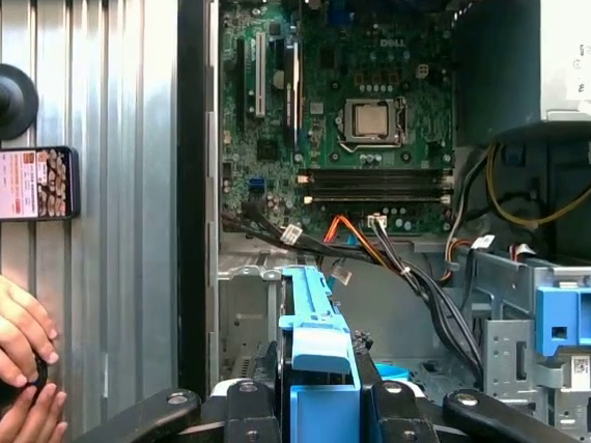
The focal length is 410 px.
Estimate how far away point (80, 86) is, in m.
0.45
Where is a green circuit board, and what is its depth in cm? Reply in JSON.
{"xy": [396, 63], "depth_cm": 43.0}
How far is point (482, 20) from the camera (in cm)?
38.2
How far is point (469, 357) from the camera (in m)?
0.33
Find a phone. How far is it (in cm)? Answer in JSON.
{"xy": [32, 183], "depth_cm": 43.6}
